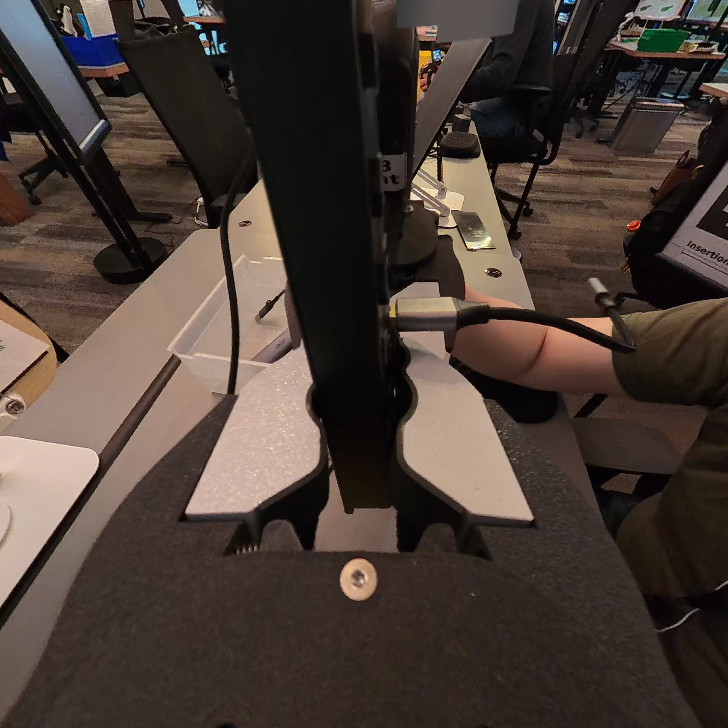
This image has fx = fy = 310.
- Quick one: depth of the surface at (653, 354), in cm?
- 33.9 cm.
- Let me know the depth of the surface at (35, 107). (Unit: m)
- 1.210 m.
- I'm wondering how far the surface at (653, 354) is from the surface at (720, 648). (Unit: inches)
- 10.9 in.
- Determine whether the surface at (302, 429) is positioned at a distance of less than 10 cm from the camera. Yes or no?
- Yes.
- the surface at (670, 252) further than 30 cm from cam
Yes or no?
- Yes.
